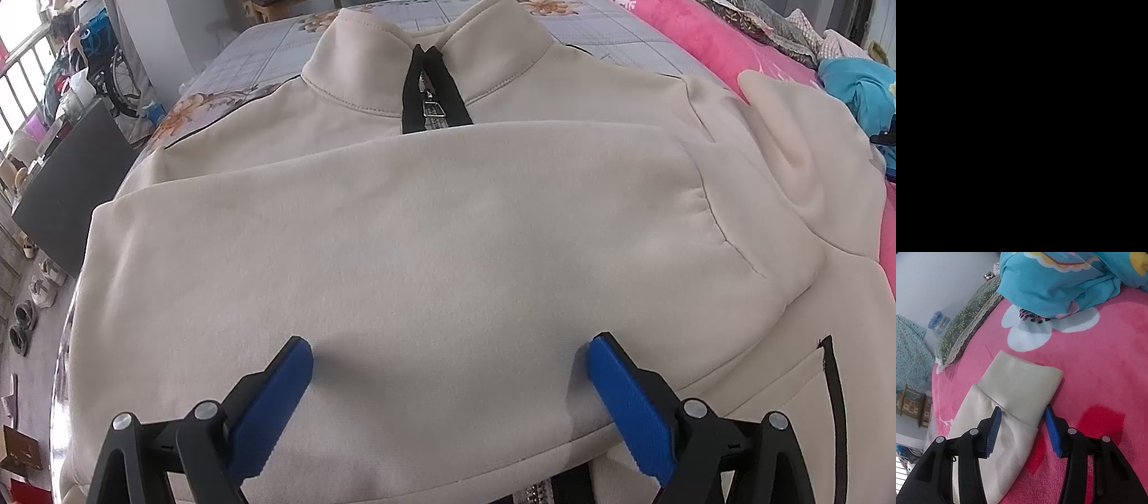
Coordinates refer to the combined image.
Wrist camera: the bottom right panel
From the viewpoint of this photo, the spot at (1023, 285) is 4.7 inches away.
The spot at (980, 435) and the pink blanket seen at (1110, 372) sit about 4.8 inches from each other.
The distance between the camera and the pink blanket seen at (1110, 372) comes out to 3.5 inches.
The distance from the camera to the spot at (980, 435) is 2.8 inches.
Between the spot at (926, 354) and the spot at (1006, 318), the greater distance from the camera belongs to the spot at (926, 354).
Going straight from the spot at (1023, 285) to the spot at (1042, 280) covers 1.0 inches.
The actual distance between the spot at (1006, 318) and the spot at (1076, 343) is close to 7.4 inches.
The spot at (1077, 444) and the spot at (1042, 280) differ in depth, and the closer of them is the spot at (1077, 444).
